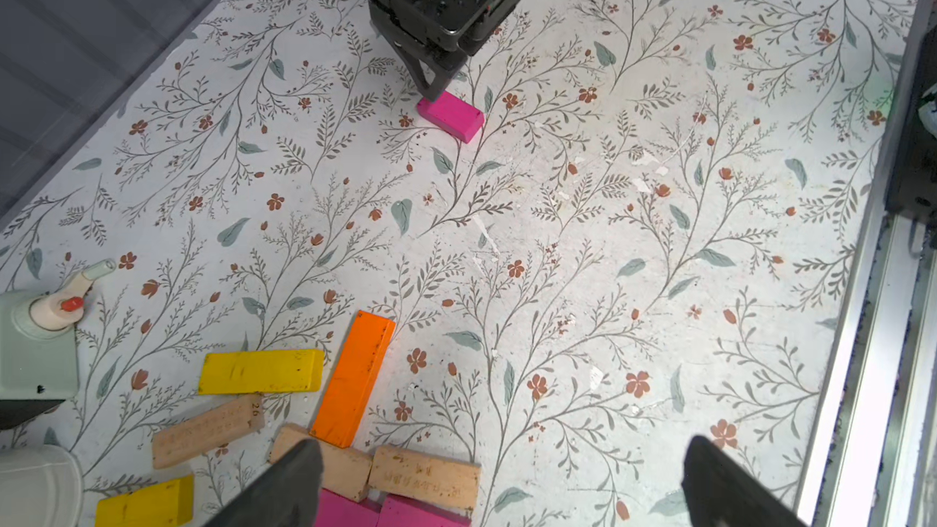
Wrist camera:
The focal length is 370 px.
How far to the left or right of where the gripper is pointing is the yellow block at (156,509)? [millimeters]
Close to 240 mm left.
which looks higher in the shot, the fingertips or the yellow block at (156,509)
In the shot, the fingertips appear higher than the yellow block at (156,509).
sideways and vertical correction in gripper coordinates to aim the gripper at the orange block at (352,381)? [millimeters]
Move 109 mm left and 119 mm down.
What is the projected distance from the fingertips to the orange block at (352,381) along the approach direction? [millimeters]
Roughly 139 mm ahead of the tips.
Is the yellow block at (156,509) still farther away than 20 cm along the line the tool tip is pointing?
No
